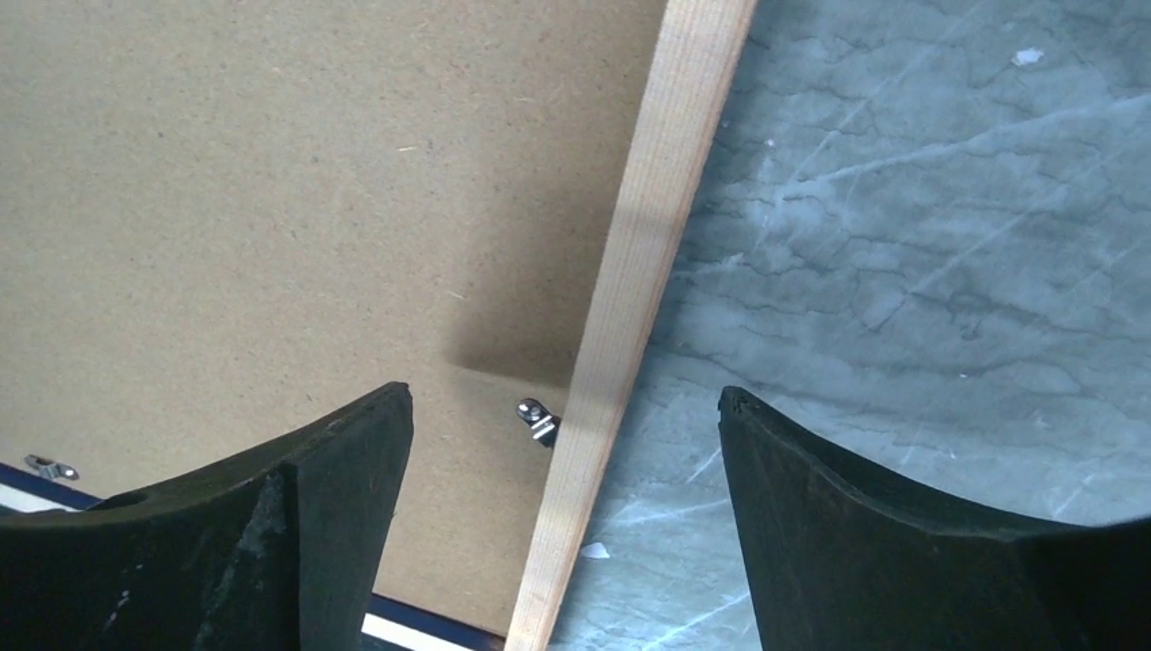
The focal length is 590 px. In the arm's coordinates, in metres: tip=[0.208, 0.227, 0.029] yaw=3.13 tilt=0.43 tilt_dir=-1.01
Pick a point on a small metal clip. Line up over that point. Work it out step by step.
Small metal clip: pixel (49, 468)
Going straight down, the gripper lands at: (567, 388)
Gap right in the picture ≈ -0.224 m
Gap up in the picture ≈ -0.081 m
Picture right, in the arm's axes = (cos(yaw), sin(yaw)) = (cos(3.13), sin(3.13)) = (-1.000, 0.012)
Picture up, in the arm's axes = (-sin(yaw), cos(yaw)) = (-0.012, -1.000)
Move = gap right × picture right + gap up × picture up = -0.224 × (-1.000, 0.012) + (-0.081) × (-0.012, -1.000) = (0.225, 0.078) m
Target = tip + move = (0.208, 0.227) + (0.225, 0.078) = (0.433, 0.305) m
Length of the move = √(0.225² + 0.078²) = 0.238 m
Already lined up (within 0.02 m)? 0.238 ≥ 0.02, so no
